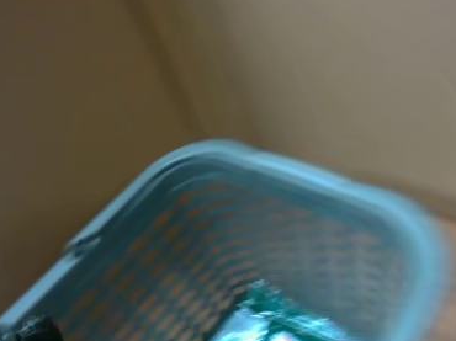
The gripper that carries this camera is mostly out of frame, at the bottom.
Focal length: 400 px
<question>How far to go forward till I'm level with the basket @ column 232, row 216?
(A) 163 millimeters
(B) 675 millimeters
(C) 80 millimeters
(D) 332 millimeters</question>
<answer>(D) 332 millimeters</answer>
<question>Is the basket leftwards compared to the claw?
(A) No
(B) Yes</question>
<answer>(B) Yes</answer>
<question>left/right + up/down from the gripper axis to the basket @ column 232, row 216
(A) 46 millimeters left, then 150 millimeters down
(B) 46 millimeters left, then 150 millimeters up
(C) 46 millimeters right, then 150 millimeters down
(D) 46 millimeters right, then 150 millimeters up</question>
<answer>(A) 46 millimeters left, then 150 millimeters down</answer>
